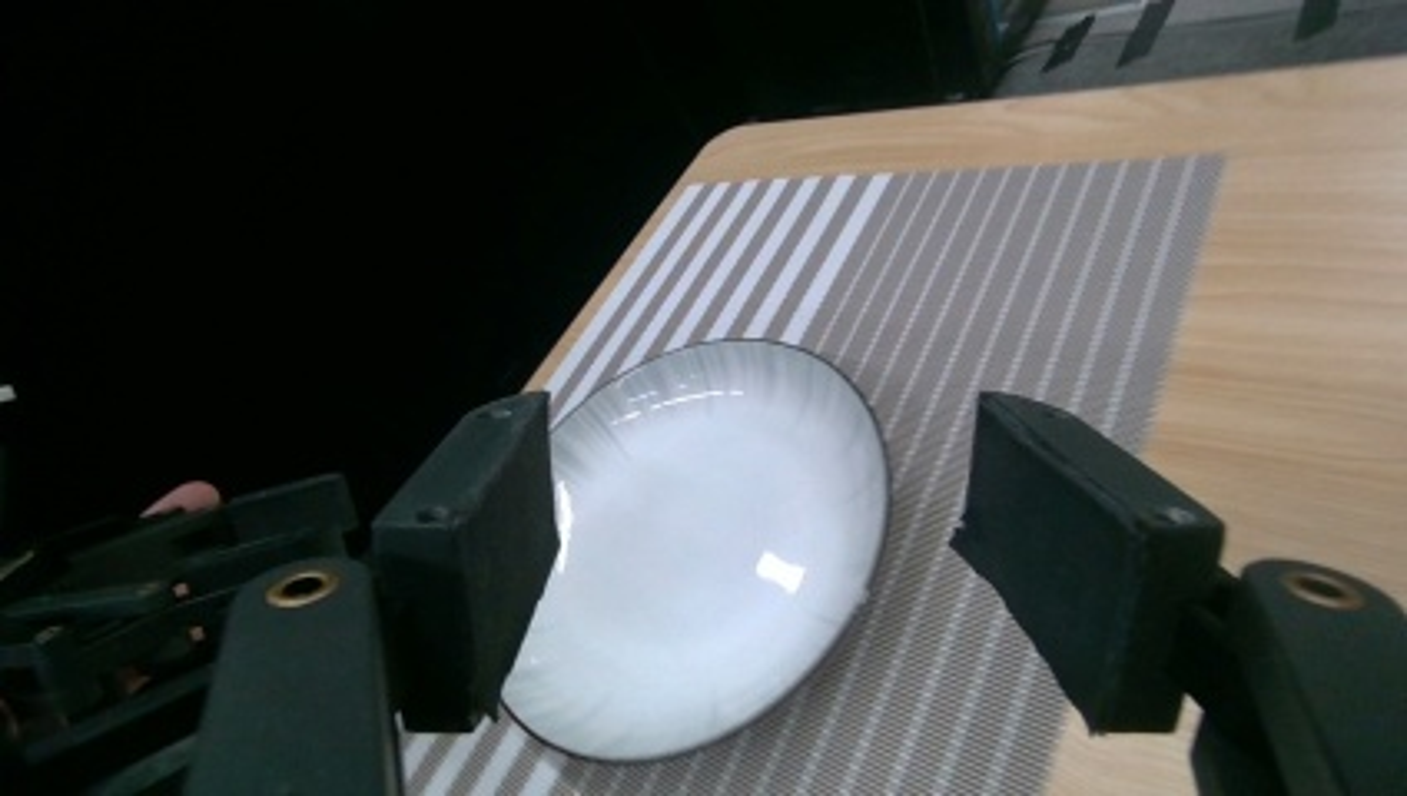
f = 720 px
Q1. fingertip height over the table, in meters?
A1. About 0.151 metres

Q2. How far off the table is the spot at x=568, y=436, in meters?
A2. About 0.019 metres

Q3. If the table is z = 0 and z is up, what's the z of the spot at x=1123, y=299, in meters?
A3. About 0.000 metres

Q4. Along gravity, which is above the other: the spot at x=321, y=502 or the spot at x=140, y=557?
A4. The spot at x=140, y=557

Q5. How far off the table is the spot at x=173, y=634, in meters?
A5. About 0.128 metres

